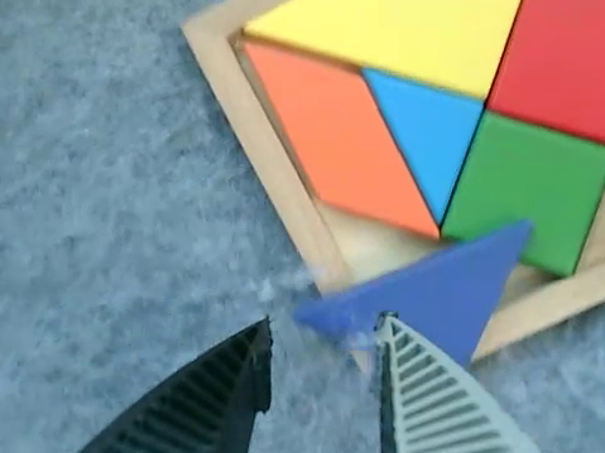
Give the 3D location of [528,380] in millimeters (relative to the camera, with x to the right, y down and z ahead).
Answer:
(65, 45, 164)

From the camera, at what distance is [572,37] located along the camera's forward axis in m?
0.157

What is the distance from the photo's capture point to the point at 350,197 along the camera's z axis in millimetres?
162

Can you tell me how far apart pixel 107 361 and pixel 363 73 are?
115 mm

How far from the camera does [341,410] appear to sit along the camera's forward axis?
0.169 m

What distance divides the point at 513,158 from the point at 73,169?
0.130 m

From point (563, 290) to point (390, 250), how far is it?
0.048 metres

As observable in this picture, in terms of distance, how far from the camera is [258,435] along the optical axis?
0.171 meters

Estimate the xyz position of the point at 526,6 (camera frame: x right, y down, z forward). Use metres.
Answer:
(0.061, -0.060, 0.158)

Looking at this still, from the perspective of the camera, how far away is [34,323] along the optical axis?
17.7 cm

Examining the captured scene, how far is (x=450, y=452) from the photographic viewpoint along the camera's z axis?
0.086 m

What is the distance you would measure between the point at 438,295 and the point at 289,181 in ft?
0.175

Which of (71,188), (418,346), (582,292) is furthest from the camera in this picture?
(71,188)

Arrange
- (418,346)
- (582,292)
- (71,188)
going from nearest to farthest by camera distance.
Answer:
(418,346) → (582,292) → (71,188)

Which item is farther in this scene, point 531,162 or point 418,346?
point 531,162

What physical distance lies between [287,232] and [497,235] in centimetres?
5.9

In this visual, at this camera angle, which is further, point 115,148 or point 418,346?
point 115,148

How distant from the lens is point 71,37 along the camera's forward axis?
0.587 feet

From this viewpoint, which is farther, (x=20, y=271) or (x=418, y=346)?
(x=20, y=271)

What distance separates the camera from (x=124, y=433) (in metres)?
0.090

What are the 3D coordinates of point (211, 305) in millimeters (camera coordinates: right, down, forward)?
(-28, 24, 172)

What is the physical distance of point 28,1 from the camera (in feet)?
0.596

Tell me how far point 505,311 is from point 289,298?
6.1 centimetres
